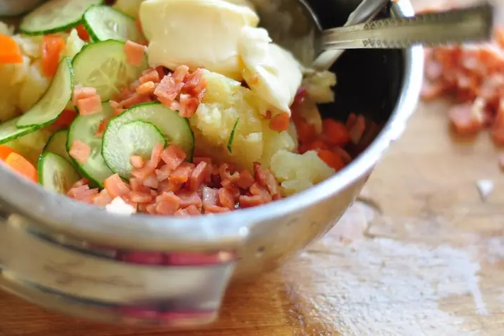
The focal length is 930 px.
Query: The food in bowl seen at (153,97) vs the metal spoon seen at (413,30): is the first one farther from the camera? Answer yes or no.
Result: Yes.
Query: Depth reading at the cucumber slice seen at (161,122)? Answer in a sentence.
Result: It's 37 centimetres away.
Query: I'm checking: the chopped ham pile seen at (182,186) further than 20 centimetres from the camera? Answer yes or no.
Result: Yes.
